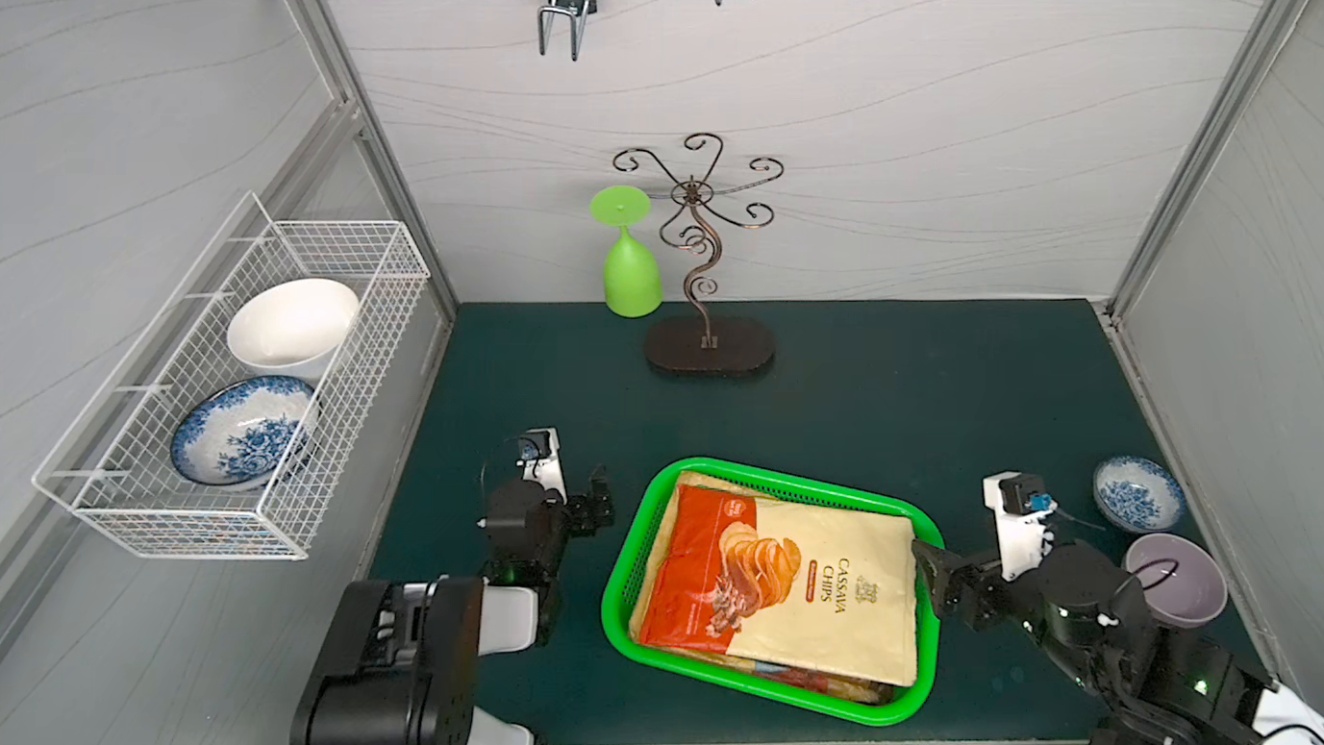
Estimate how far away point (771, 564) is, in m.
0.807
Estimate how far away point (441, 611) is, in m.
0.484
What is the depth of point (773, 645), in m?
0.749
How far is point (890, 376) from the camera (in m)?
1.165
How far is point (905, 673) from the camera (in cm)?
74.1
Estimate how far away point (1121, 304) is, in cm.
126.0
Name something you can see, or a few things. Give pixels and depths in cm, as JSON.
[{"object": "brown Kettle chips bag", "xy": [836, 686], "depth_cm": 78.8}, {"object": "green plastic wine glass", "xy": [637, 294], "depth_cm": 98.8}, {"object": "dark metal ornament stand", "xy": [679, 346], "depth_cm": 117.1}, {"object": "small blue patterned bowl", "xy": [1140, 494], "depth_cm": 99.3}]
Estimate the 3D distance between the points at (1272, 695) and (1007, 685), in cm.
36.6
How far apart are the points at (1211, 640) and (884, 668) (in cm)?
31.1
